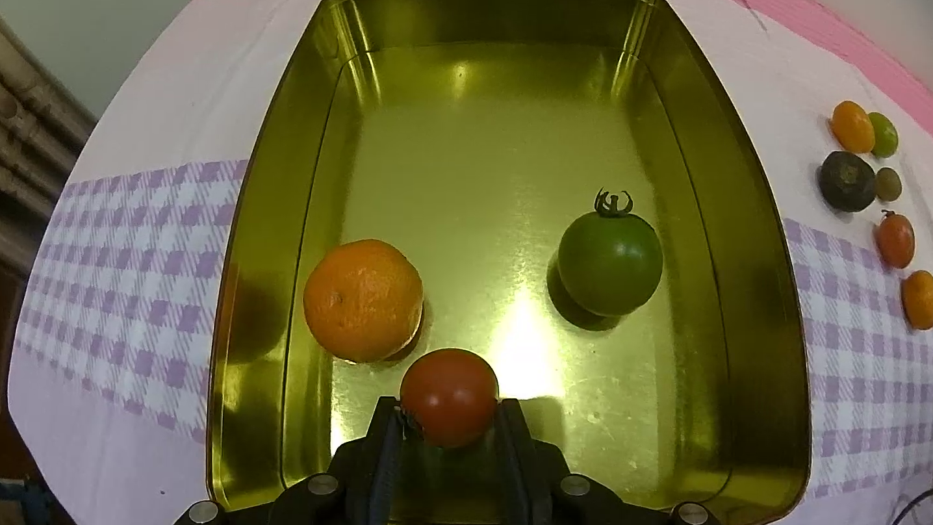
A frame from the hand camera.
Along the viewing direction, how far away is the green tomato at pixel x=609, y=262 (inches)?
4.7 in
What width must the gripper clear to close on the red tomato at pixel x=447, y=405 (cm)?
2.7 cm
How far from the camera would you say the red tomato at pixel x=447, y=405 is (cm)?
10.7 cm
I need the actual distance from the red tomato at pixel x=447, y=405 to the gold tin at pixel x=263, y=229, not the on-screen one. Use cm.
8.5 cm
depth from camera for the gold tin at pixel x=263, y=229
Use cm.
12.7 cm
